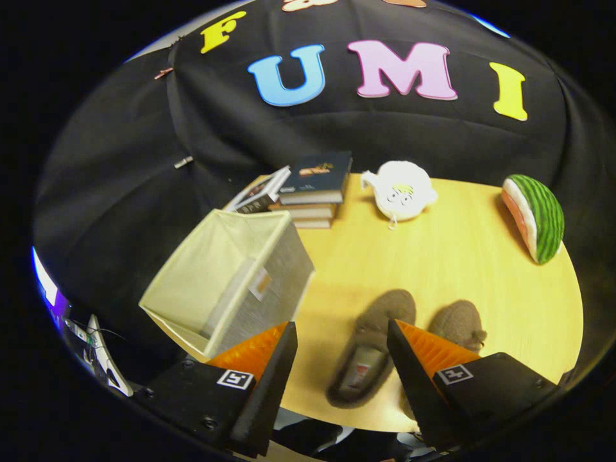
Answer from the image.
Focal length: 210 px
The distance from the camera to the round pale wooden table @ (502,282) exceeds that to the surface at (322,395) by 1.6 inches.
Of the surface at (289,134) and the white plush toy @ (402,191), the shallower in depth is the white plush toy @ (402,191).
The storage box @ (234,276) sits 18.5 inches from the camera.
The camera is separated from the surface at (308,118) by 28.0 inches.
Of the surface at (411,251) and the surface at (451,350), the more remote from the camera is the surface at (411,251).
